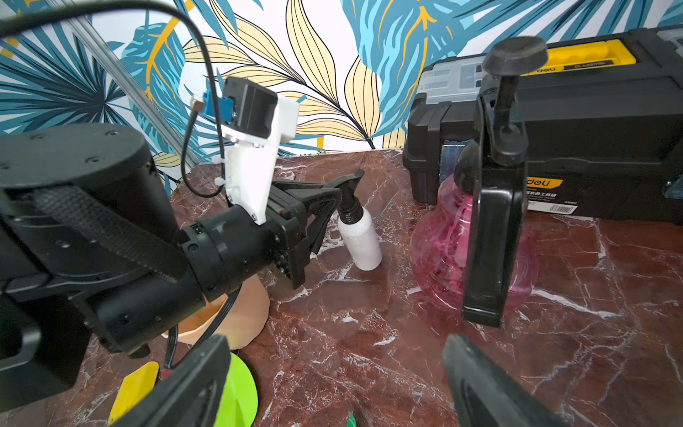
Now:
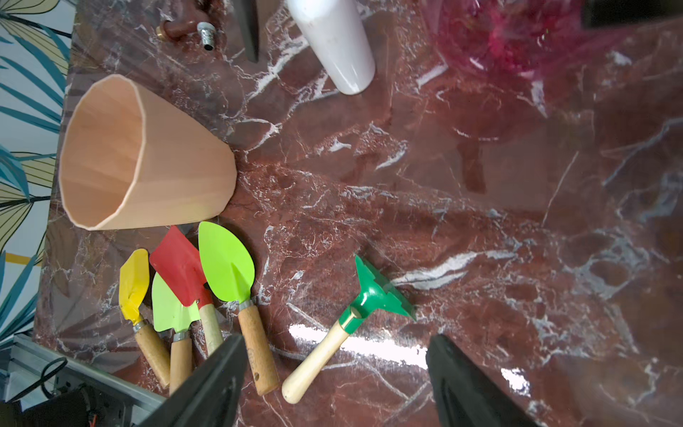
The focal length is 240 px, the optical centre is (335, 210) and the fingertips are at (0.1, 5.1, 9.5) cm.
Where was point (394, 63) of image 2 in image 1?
[393, 275]
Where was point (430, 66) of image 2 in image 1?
[415, 284]
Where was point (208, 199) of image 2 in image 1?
[241, 334]
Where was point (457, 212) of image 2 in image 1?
[429, 398]
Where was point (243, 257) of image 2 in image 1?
[249, 396]
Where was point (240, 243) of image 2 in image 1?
[253, 382]
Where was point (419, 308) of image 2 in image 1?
out of view
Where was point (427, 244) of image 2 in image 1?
[406, 422]
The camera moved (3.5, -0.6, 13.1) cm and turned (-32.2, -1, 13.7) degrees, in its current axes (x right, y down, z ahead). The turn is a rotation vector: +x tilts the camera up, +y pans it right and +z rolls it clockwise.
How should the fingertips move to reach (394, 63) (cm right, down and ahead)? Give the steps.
In image 1: (393, 275)
Lens distortion: small, but non-square pixels can throw off triangulation
Depth ≈ 25.1 cm
Right of the camera ≈ 6.1 cm
Down from the camera ≈ -14.2 cm
Offset = (right, down, depth) - fingertips = (6.1, -14.2, 25.1) - (0.1, 5.1, 9.5) = (6.0, -19.3, 15.6) cm
Between the fingers? no
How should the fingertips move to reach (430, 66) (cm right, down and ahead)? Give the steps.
In image 1: (415, 284)
Lens distortion: small, but non-square pixels can throw off triangulation
Depth ≈ 23.7 cm
Right of the camera ≈ 9.4 cm
Down from the camera ≈ -13.2 cm
Offset = (right, down, depth) - fingertips = (9.4, -13.2, 23.7) - (0.1, 5.1, 9.5) = (9.3, -18.3, 14.2) cm
Between the fingers? no
